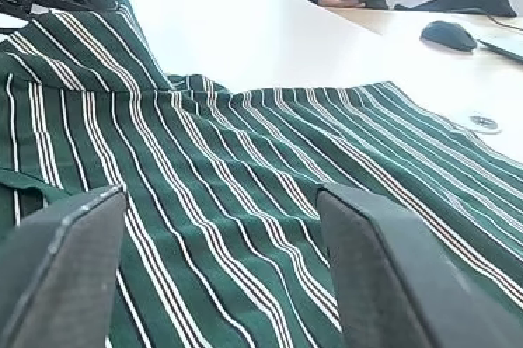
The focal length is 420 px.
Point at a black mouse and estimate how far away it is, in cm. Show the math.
Location: (446, 34)
Opposite edges: (427, 26), (477, 44)
Span in pixels = √((477 - 427)² + (44 - 26)²) = 53 px
Actual span ≈ 8.9 cm
Depth = focal length × actual span / span in pixels = 420 × 8.9 / 53 = 70.5 cm
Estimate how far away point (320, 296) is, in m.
0.216
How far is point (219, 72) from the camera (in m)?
0.494
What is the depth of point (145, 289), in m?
0.209
